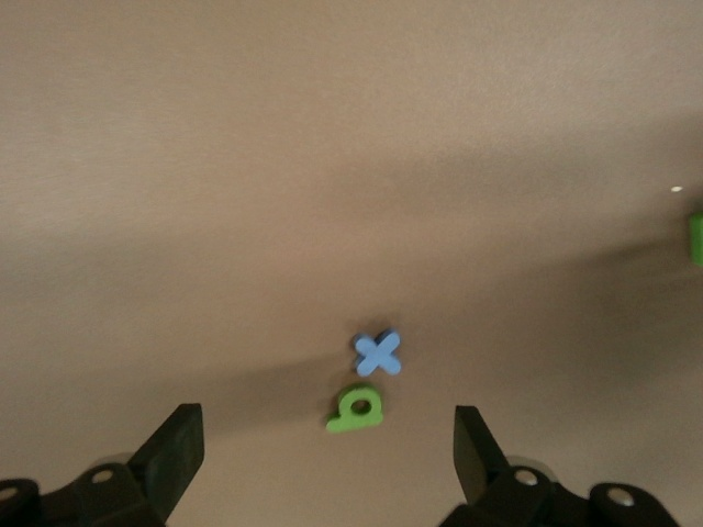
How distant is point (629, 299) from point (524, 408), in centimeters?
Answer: ~9.0 cm
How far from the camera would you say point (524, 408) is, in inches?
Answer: ~10.2 in
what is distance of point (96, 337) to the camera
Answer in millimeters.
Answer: ~220 mm
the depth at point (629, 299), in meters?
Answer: ~0.249 m
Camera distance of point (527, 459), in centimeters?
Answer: ~26.7 cm
